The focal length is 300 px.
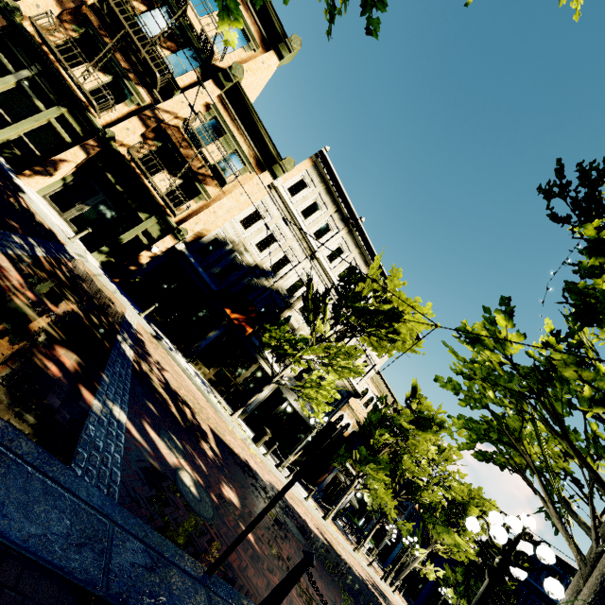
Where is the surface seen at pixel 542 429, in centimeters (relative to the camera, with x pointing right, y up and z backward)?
(694, -368, -876)

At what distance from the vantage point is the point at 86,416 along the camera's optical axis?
3.71 metres

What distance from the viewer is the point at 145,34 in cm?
1357

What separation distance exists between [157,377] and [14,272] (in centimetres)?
432

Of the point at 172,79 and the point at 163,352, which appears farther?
the point at 172,79

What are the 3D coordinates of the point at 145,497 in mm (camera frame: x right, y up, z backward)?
(-1833, -2274, -3523)

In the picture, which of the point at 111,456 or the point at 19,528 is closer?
the point at 19,528

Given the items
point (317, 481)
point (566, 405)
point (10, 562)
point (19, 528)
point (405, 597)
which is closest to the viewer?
point (10, 562)

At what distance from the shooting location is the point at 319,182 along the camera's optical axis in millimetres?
19672

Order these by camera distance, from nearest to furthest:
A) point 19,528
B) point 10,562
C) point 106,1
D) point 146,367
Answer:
point 10,562, point 19,528, point 146,367, point 106,1

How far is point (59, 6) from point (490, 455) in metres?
22.3

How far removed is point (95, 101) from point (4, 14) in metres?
3.58

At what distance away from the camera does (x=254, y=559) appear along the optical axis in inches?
196

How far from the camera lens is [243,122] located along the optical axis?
656 inches

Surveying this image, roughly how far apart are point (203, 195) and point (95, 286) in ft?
25.7

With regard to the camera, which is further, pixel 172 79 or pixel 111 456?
pixel 172 79

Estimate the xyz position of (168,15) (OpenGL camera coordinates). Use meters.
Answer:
(-6.45, 13.84, -14.59)

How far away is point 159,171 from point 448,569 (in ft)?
147

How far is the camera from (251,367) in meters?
18.9

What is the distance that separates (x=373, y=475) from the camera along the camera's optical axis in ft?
56.7

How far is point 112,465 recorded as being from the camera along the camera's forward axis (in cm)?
340

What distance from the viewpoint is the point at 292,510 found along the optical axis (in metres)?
11.4

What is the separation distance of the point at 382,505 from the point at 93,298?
22.0 meters
